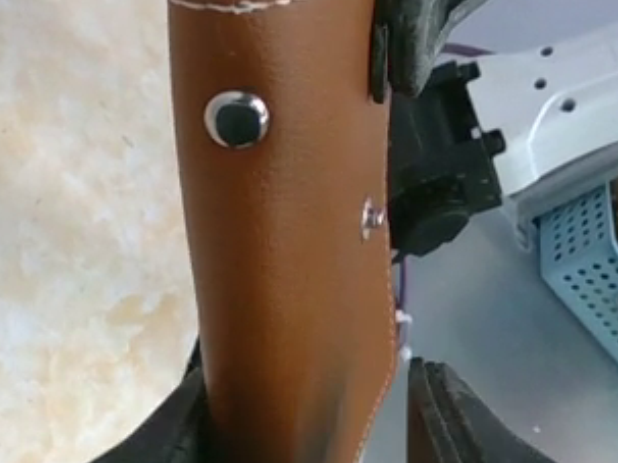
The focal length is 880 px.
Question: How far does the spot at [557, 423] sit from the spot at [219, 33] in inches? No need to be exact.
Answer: About 29 inches.

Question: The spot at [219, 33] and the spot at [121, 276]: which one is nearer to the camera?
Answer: Pretty sure it's the spot at [219, 33].

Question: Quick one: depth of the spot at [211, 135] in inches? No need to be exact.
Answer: About 4 inches from the camera.

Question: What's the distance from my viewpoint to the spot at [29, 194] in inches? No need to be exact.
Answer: 17 inches or so.

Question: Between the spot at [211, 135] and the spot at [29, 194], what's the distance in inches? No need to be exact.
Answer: About 14 inches apart.

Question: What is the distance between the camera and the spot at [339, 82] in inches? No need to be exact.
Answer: Depth: 4 inches.

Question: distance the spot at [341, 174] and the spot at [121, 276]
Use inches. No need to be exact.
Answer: Estimated: 14 inches.

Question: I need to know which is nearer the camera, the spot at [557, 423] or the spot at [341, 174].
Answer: the spot at [341, 174]

